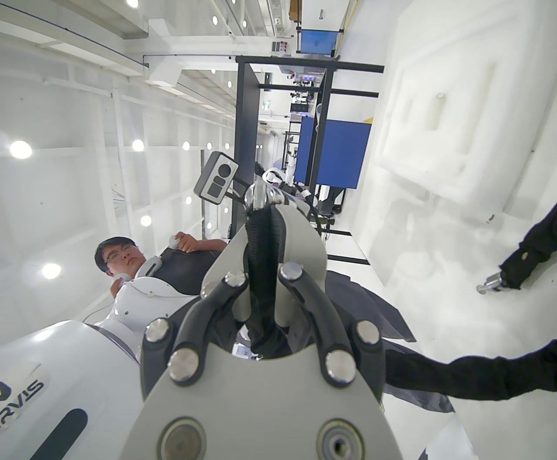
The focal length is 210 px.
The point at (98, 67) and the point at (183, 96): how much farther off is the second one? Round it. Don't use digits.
one hundred sixty-five centimetres
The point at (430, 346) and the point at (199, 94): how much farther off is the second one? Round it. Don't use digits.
four hundred twenty-six centimetres
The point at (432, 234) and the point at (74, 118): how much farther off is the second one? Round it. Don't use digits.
two hundred thirteen centimetres
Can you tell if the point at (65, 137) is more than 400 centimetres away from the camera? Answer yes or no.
no
